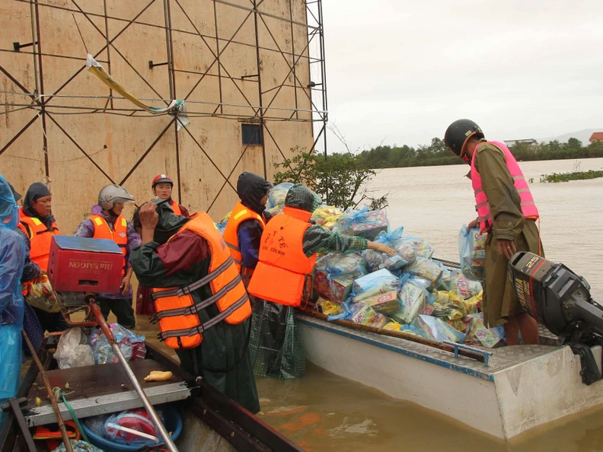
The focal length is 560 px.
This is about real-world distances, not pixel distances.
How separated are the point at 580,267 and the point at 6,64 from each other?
30.7 ft

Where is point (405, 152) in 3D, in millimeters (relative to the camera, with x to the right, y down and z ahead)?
(9211, -6507, 49647)

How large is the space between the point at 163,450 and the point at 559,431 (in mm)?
2197

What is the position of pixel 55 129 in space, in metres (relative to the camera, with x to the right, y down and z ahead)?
(-3.97, -1.56, 9.31)

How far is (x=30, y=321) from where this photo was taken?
13.2 ft

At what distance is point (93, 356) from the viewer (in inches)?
141

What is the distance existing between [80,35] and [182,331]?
822cm

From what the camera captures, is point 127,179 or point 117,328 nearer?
point 117,328

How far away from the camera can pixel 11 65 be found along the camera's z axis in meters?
8.86

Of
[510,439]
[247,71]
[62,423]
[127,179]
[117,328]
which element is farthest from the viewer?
[247,71]

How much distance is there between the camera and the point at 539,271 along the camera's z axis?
9.72 ft

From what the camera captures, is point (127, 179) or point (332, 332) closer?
point (332, 332)

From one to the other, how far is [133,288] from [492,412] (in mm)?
6774

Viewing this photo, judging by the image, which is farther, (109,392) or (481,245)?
(481,245)

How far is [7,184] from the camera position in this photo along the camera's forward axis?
3.48m

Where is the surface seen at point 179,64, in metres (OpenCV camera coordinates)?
(-2.38, -3.16, 11.13)

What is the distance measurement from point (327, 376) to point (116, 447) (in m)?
2.06

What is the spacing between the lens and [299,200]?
4.20 m

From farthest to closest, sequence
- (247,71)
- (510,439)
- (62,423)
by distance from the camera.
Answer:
(247,71), (510,439), (62,423)

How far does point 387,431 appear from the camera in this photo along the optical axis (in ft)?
11.6

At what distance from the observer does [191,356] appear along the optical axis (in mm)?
3146

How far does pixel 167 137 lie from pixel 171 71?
1211 millimetres

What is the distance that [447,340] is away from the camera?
3986 millimetres
